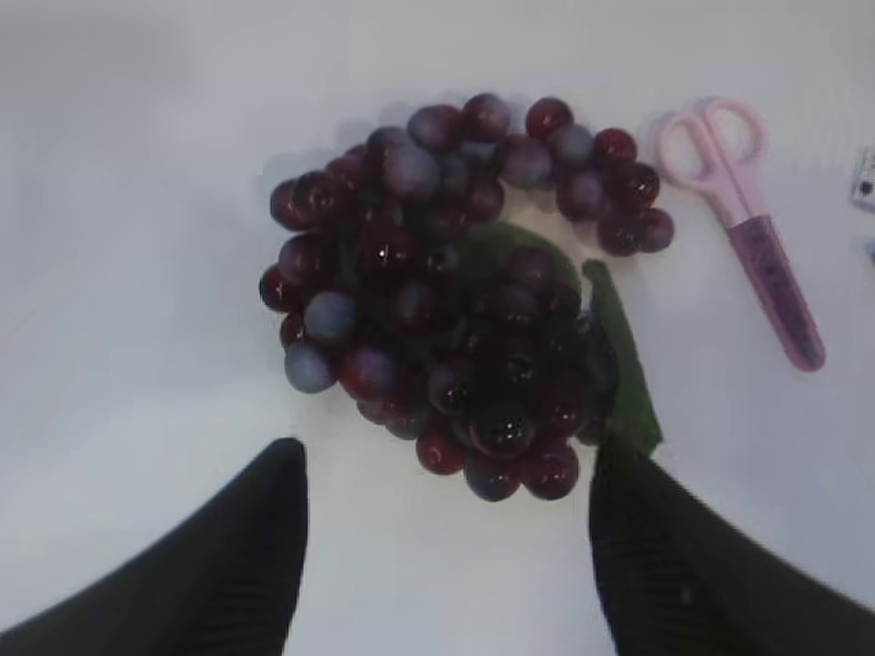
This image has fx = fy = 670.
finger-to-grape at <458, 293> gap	10.8 cm
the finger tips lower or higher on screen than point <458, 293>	lower
